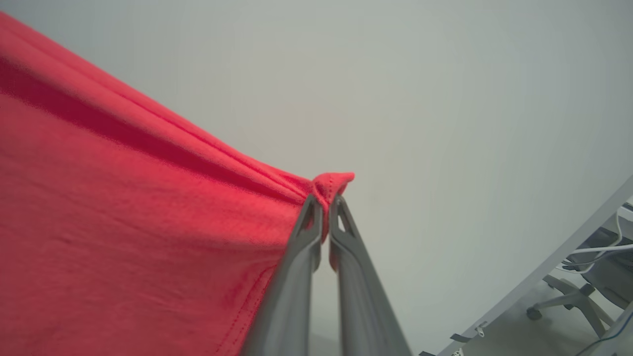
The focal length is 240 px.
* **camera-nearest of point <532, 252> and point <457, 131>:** Point <457, 131>
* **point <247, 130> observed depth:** 34.6 cm
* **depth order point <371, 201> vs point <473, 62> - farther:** Point <371, 201>
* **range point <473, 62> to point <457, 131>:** 8.0 cm
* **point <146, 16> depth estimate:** 30.6 cm
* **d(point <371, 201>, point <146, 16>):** 39.4 cm
